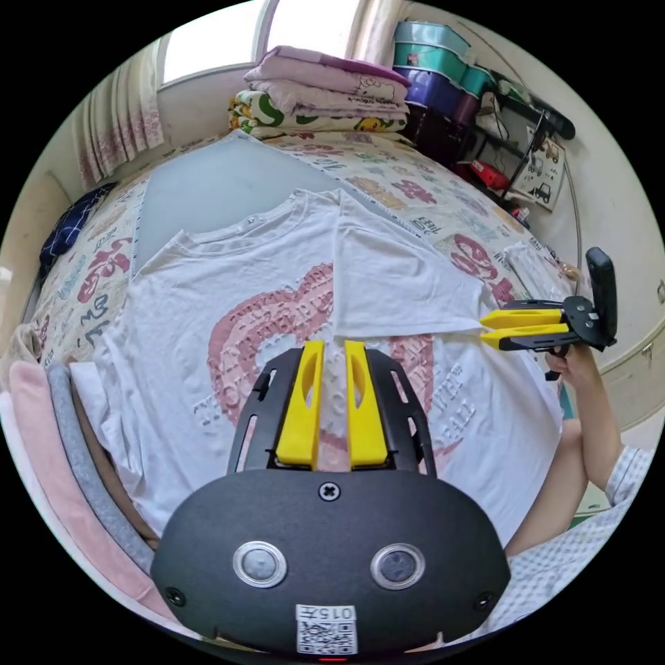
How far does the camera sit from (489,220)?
52.0 cm

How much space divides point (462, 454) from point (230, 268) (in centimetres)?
39.2

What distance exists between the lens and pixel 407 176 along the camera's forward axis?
1.664 ft

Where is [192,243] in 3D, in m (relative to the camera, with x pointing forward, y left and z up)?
(0.248, 0.232, 0.157)

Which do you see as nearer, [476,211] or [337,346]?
[337,346]

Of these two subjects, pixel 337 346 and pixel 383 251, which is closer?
pixel 337 346

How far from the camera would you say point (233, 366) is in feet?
0.624

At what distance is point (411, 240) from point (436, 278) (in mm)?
93

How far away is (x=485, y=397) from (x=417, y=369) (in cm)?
12.7

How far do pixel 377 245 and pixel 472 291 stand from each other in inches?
7.19

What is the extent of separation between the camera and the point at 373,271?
0.266m

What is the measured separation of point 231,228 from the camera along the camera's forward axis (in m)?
0.267

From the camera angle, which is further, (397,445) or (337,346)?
(337,346)

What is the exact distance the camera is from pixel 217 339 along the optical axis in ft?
0.649

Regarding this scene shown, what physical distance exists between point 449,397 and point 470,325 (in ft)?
0.391

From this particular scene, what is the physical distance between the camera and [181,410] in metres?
0.163

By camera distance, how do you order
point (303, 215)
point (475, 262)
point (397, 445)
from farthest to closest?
point (475, 262) → point (303, 215) → point (397, 445)

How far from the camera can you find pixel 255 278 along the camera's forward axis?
235 mm

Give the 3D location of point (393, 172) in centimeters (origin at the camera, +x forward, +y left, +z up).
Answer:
(49.6, -20.4, 56.0)

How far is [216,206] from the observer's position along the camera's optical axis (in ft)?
0.963

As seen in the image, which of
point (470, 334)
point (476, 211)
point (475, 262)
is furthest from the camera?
point (476, 211)

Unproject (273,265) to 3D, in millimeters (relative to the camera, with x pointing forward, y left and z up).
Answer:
(246, 82, 99)

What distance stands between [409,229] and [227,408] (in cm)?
43.3
